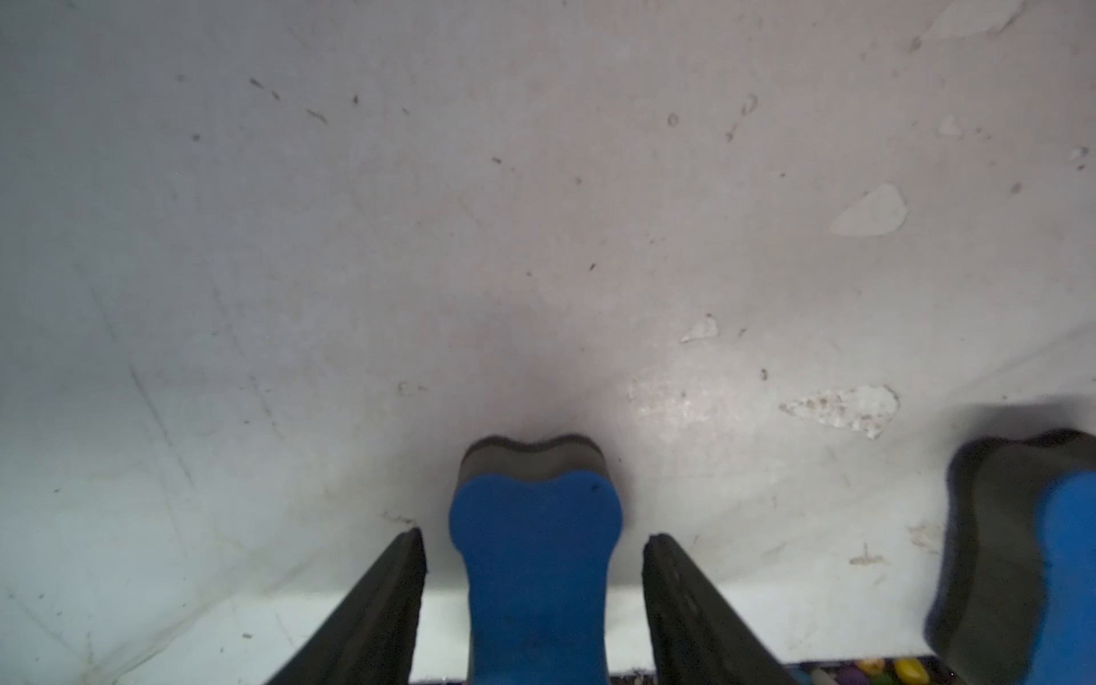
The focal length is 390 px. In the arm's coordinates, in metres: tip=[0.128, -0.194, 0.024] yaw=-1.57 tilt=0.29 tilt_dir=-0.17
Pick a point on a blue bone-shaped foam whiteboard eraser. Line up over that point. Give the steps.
Blue bone-shaped foam whiteboard eraser: pixel (536, 593)
Spot straight below the gripper: (540, 555)
Offset right in the picture ≈ -0.001 m
Offset up in the picture ≈ -0.001 m
Picture right, in the arm's axes = (cos(yaw), sin(yaw)) = (cos(-1.57), sin(-1.57)) = (0.001, -1.000)
Picture up, in the arm's axes = (-sin(yaw), cos(yaw)) = (1.000, 0.001)
Move = offset right · picture right + offset up · picture up = -0.001 · (0.001, -1.000) + (-0.001) · (1.000, 0.001) = (-0.001, 0.001) m
Goal = tip + move = (0.128, -0.194) + (-0.001, 0.001) = (0.127, -0.193) m
Distance to move = √((-0.001)² + 0.001²) = 0.001 m
Already lined up (within 0.02 m)? 0.001 < 0.02, so yes
